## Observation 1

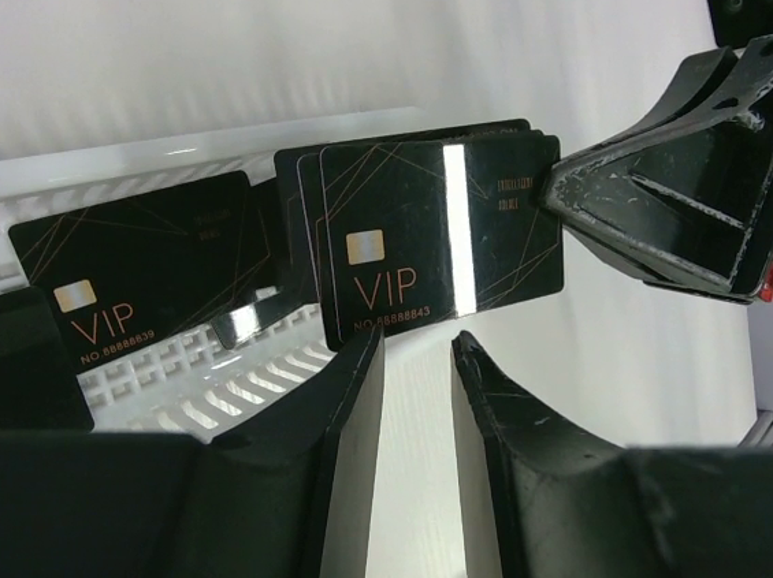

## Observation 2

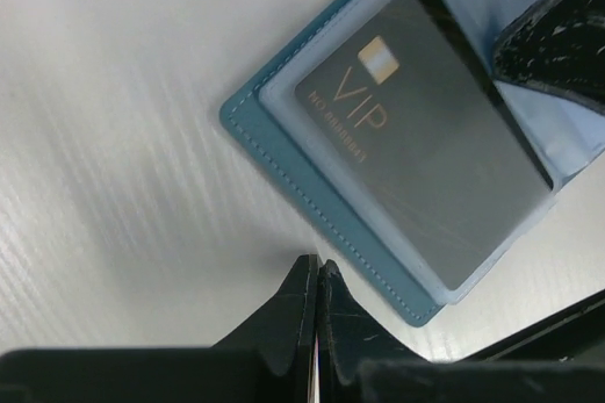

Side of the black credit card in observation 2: right.
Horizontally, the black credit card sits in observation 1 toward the left.
